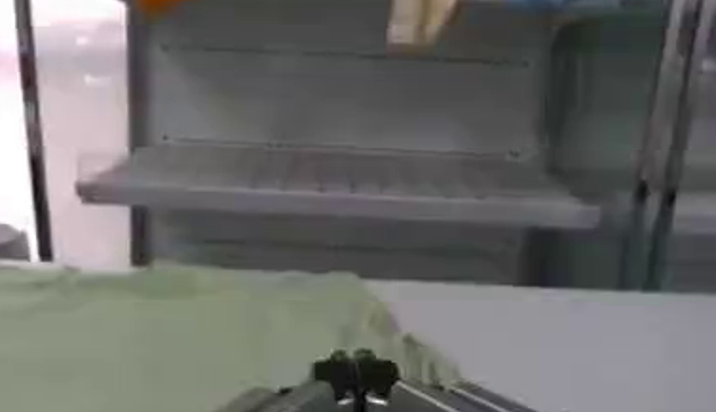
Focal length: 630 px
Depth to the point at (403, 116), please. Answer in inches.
Approximately 55.1 inches.
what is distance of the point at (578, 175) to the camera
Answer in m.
Around 1.261 metres.
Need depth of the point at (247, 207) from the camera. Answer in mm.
1075 millimetres.
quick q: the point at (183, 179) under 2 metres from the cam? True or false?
True.
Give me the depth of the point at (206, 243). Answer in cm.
It's roughly 145.3 centimetres from the lens.
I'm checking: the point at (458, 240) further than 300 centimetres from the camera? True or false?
False.
